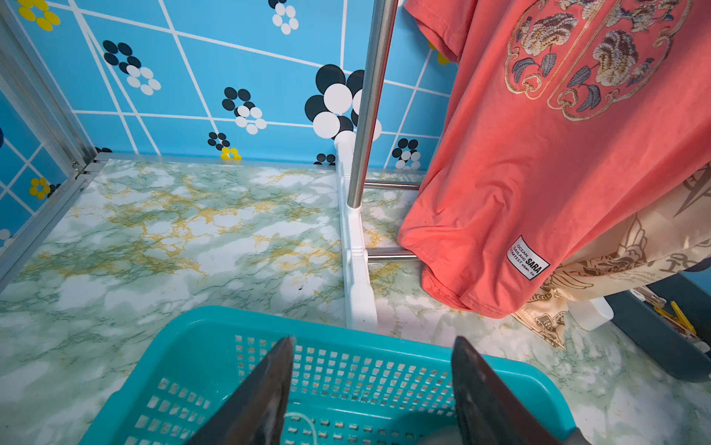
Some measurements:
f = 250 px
1. In this image, how far are the gripper's fingertips from the basket at 215,331?
Distance is 18.0 cm.
